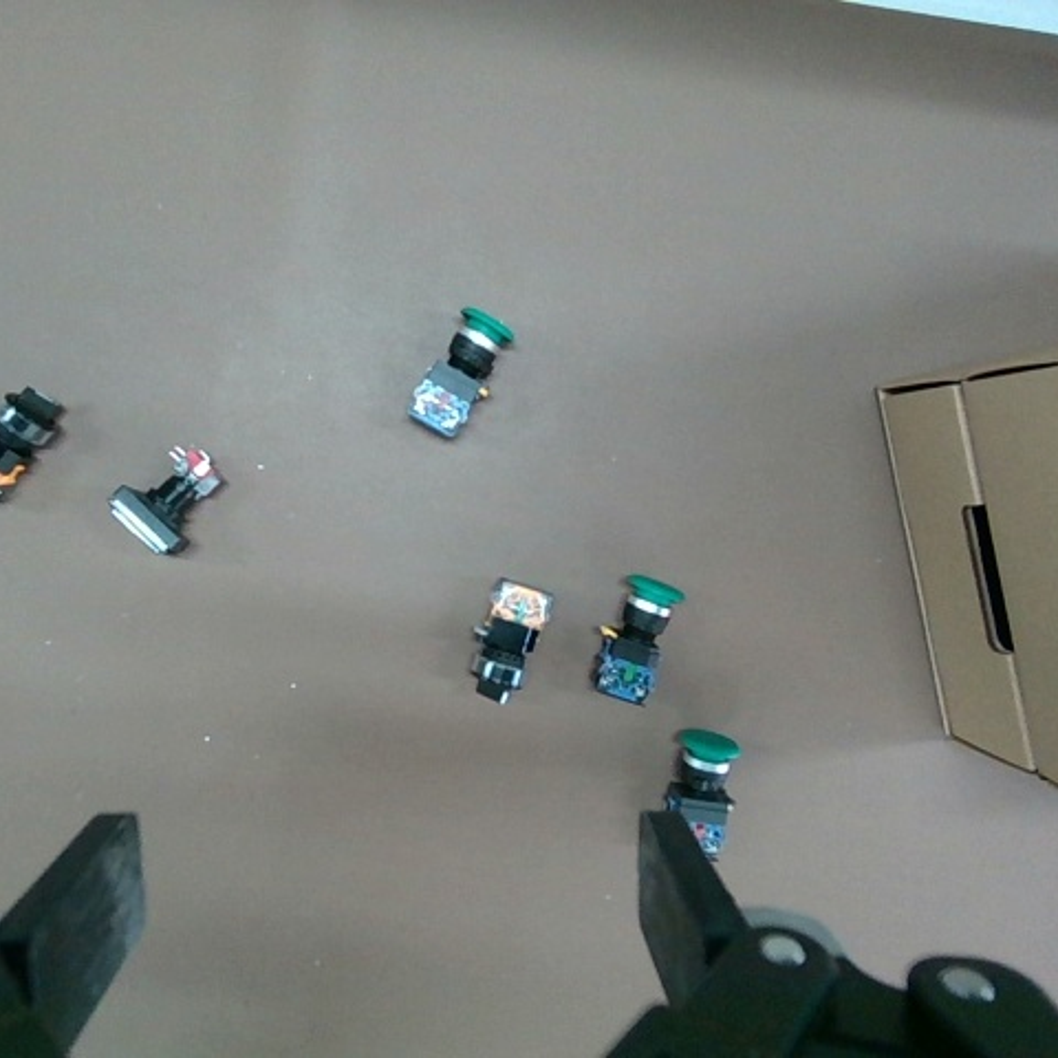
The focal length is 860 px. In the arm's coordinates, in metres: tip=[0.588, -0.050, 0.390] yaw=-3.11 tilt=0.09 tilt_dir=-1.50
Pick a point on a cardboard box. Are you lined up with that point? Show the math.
Cardboard box: at (1017, 457)
Going straight down, the gripper lands at: (426, 605)
Error right in the image: about 0.313 m
Error up in the image: about 0.087 m
Image right, in the arm's axes = (cos(yaw), sin(yaw)) = (cos(-3.11), sin(-3.11)) = (-1.000, -0.032)
Image up, in the arm's axes = (-sin(yaw), cos(yaw)) = (0.032, -1.000)
Move = error right * image right + error up * image up = 0.313 * (-1.000, -0.032) + 0.087 * (0.032, -1.000) = (-0.310, -0.097) m
New position = tip + move = (0.588, -0.050) + (-0.310, -0.097) = (0.278, -0.147) m
Length of the move = sqrt((-0.310)^2 + (-0.097)^2) = 0.325 m
Lined up (within 0.02 m)? 0.325 >= 0.02, so no
